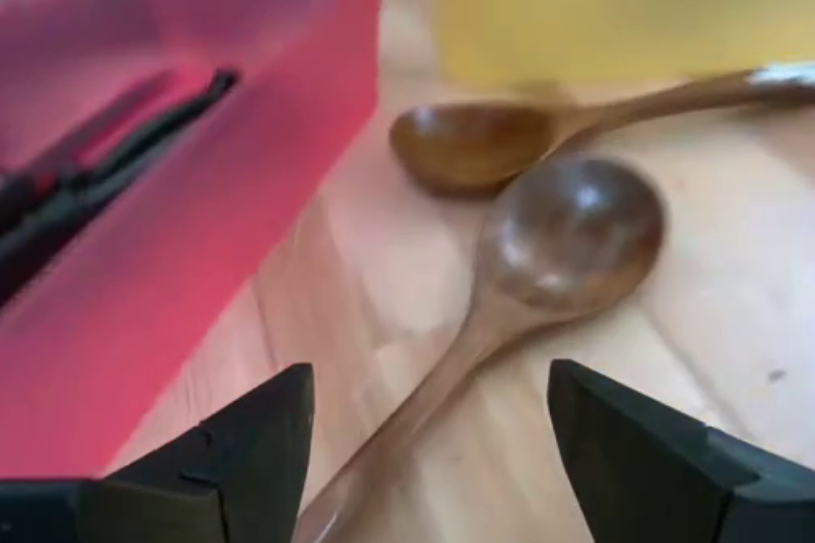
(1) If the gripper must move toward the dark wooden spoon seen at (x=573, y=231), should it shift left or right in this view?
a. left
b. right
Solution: b.
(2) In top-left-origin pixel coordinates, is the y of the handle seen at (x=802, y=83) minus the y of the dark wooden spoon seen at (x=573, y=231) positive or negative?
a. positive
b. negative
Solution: b.
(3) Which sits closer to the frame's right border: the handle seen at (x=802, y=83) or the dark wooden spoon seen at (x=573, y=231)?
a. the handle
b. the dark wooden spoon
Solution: a.
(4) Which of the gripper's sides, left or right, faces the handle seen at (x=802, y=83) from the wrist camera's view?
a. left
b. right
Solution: b.
